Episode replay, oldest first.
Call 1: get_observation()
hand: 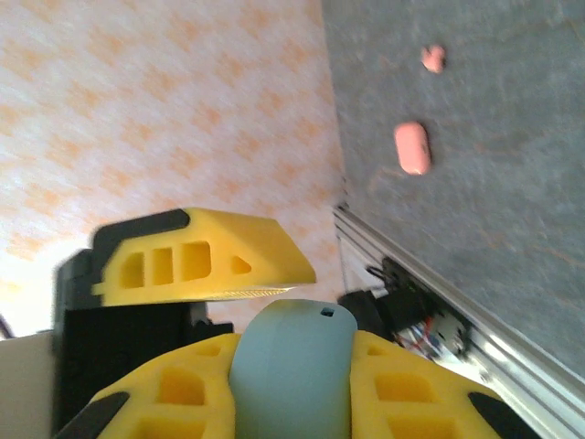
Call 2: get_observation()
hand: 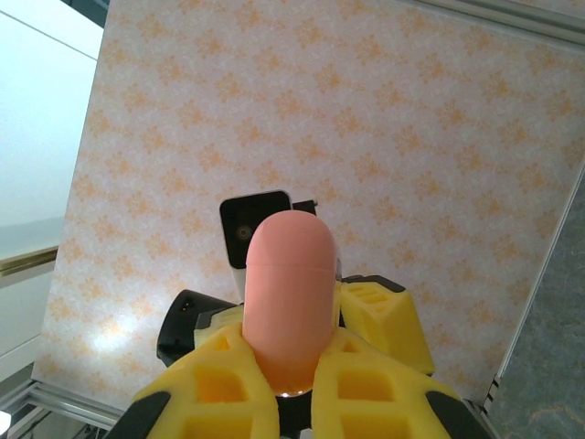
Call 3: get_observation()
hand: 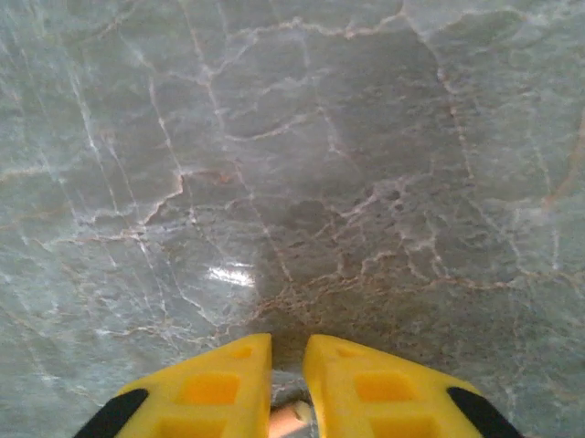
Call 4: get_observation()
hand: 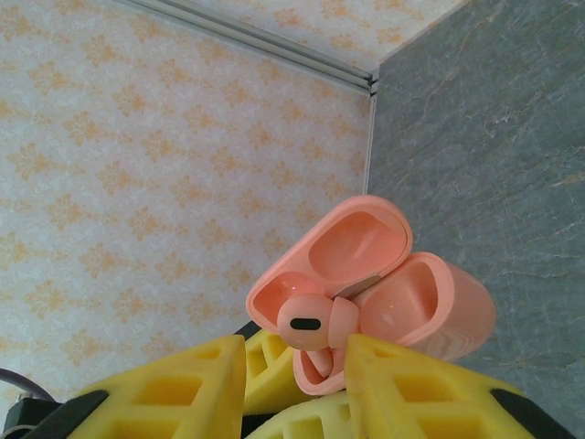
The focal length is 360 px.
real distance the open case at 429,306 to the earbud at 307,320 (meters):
0.033
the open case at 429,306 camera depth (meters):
0.090
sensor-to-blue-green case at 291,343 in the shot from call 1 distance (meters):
0.073
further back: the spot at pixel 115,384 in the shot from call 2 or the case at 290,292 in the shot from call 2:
spot at pixel 115,384 in the shot from call 2
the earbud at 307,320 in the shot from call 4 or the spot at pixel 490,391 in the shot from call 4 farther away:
earbud at 307,320 in the shot from call 4
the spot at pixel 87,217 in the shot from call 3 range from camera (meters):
0.097
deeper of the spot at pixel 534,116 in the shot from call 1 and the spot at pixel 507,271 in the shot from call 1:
spot at pixel 507,271 in the shot from call 1
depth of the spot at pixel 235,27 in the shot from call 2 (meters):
0.700
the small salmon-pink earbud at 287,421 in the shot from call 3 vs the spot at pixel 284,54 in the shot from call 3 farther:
small salmon-pink earbud at 287,421 in the shot from call 3
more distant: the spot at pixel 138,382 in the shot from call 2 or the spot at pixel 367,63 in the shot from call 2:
spot at pixel 138,382 in the shot from call 2
